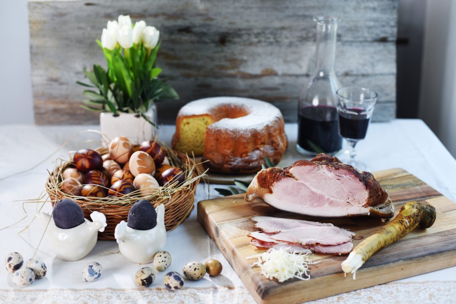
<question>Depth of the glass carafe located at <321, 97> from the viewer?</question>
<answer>That's 1.548 metres.</answer>
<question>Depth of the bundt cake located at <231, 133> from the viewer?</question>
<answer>That's 1.453 metres.</answer>
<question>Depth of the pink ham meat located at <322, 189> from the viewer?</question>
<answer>That's 1.257 metres.</answer>
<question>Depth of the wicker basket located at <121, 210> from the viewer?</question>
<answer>That's 1.216 metres.</answer>
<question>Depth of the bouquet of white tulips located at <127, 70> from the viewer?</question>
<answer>That's 1.508 metres.</answer>
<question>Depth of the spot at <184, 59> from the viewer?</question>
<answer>That's 1.726 metres.</answer>
